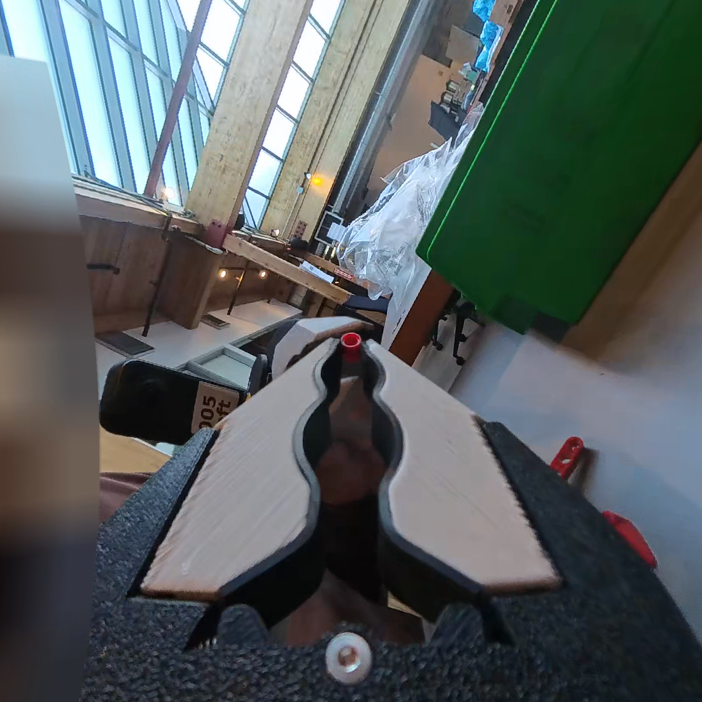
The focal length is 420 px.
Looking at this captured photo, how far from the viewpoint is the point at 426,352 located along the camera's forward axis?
69.4 centimetres

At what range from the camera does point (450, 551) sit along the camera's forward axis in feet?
0.216

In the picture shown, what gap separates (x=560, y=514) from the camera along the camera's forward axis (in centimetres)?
7.3

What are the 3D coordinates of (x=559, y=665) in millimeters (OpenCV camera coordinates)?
(27, 41, 51)

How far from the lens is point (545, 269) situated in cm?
25.1

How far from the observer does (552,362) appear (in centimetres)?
26.8

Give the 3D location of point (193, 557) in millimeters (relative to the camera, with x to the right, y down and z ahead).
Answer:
(-25, 34, 65)

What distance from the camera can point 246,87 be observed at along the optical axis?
200.86 inches

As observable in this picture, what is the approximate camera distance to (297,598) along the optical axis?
71 mm

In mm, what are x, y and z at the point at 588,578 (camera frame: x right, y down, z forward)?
(37, 35, 62)

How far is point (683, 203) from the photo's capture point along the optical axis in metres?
0.219

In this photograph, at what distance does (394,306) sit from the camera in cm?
81.6

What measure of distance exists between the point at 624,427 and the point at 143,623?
189 millimetres
